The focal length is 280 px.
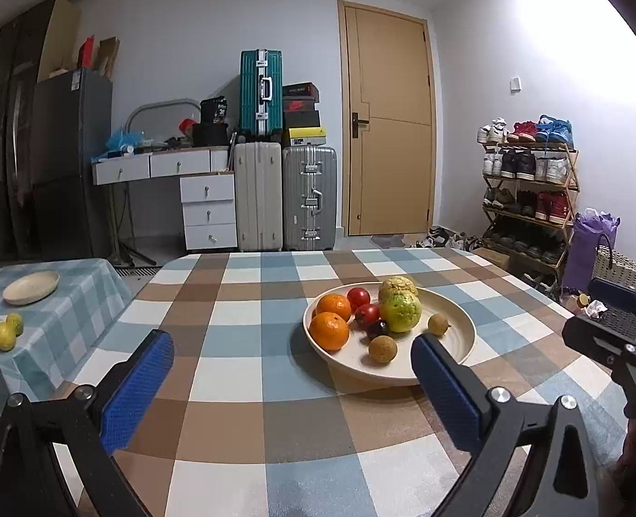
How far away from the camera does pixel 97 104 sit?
4.496 feet

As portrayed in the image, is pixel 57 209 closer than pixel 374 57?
Yes

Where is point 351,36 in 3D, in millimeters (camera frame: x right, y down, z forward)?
(350, -1941, 1932)

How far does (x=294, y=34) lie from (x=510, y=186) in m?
2.042

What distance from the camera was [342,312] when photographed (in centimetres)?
31.9

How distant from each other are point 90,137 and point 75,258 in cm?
86.8

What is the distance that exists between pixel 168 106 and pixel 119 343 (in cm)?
214.5

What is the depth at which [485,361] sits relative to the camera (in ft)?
0.861

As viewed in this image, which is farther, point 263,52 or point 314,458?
point 263,52

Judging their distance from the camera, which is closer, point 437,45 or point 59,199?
point 59,199

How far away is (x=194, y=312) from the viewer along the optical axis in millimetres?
356

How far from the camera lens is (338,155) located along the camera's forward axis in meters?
2.276

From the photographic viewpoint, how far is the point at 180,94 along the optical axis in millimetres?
1771

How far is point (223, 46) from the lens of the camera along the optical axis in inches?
67.75

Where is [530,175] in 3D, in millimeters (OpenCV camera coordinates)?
(1246, -455, 1250)

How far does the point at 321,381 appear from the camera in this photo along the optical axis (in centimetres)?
24.9

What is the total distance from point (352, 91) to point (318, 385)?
2.433 metres
